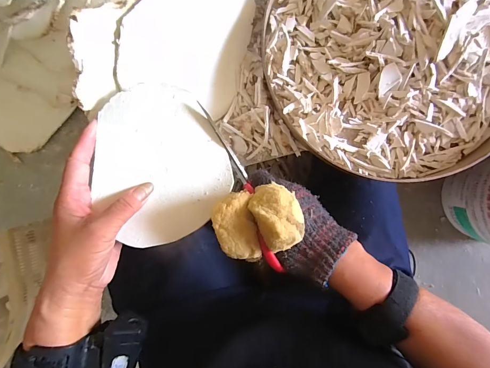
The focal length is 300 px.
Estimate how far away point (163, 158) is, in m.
0.292
